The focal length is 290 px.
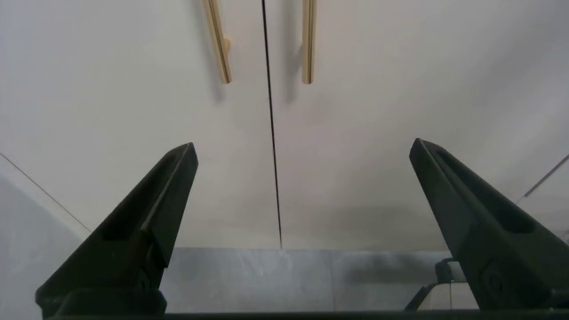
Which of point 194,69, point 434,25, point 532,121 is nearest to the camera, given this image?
point 434,25

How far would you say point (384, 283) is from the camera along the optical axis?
2.491 feet

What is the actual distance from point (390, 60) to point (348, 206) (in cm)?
30.2

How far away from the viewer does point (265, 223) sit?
0.599m

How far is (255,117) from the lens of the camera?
1.202 feet

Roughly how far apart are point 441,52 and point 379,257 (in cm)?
64.0

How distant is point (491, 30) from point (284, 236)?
507mm

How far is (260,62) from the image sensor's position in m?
0.304

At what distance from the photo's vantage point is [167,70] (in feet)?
1.026

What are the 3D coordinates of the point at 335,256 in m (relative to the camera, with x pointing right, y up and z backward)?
(0.141, -0.255, -0.810)

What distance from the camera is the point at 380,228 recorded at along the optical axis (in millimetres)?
606

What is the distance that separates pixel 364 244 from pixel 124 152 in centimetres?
52.8

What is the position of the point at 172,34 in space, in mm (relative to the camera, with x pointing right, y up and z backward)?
(-109, 127, -280)

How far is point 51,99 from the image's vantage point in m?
0.348

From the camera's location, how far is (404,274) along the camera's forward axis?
0.772 m

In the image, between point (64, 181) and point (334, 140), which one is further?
point (64, 181)

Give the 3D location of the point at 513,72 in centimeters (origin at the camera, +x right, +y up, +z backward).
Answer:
(24.5, 9.9, -30.9)

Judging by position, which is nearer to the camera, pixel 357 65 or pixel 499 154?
pixel 357 65

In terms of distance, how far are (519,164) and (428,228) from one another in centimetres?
22.5

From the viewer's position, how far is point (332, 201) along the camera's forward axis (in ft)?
1.719

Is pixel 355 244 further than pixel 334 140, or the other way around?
pixel 355 244

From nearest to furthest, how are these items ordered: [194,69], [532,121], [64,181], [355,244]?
[194,69] < [532,121] < [64,181] < [355,244]

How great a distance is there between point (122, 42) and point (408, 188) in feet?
1.474
